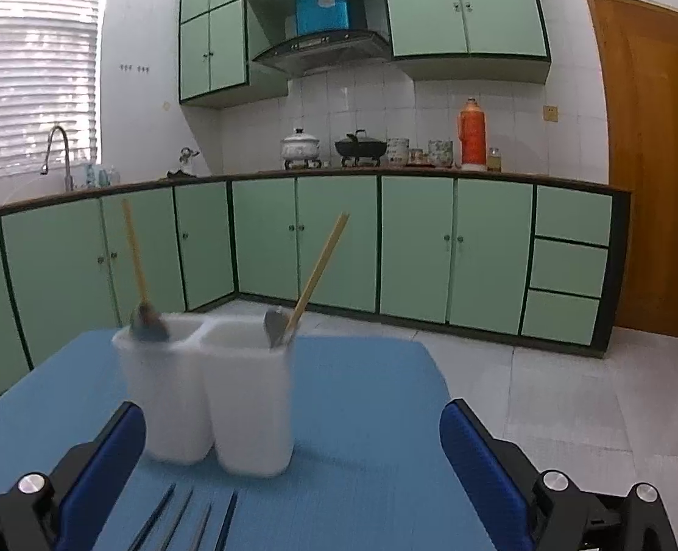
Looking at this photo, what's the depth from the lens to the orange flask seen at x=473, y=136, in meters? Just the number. 1.543
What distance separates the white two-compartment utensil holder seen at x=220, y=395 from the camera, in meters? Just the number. 0.262
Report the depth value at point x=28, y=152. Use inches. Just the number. 54.1
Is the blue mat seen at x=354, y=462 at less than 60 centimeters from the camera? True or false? True
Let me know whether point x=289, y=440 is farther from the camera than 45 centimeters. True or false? False
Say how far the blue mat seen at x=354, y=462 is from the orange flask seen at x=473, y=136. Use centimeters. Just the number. 159.0
